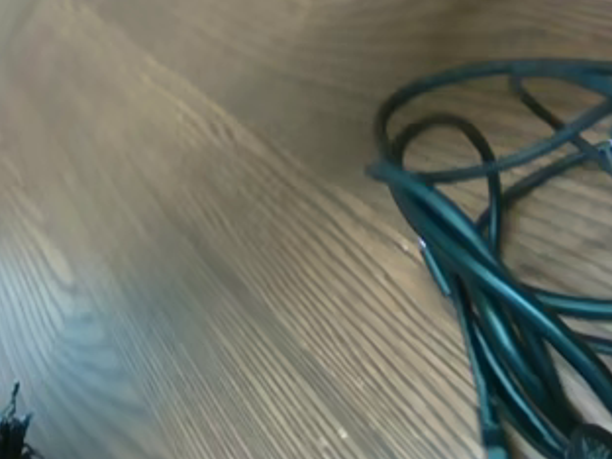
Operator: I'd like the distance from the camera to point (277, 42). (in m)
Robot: About 0.429 metres
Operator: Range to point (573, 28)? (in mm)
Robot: About 294 millimetres
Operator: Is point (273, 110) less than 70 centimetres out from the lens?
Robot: Yes
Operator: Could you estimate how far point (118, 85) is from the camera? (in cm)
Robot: About 54.2 centimetres
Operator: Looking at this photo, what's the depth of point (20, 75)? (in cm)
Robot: About 69.3 centimetres
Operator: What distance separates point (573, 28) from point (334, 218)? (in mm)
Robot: About 145 millimetres
